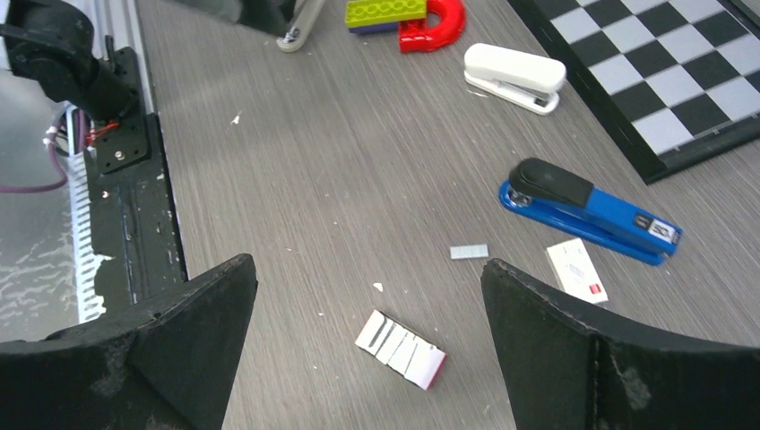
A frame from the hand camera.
Guess the length of the stapler located at column 521, row 76. Use inches.
4.0 inches.
the stapler located at column 521, row 76, width
Use inches.
1.9 inches.
Can you tell how far the stapler located at column 521, row 76 is from the camera? Use inches.
15.0 inches.
The small white box located at column 576, row 273 from the stapler located at column 521, row 76, distance? Use inches.
7.7 inches.
Depth estimate for the small white box located at column 576, row 273, please. Use inches.
13.2 inches.
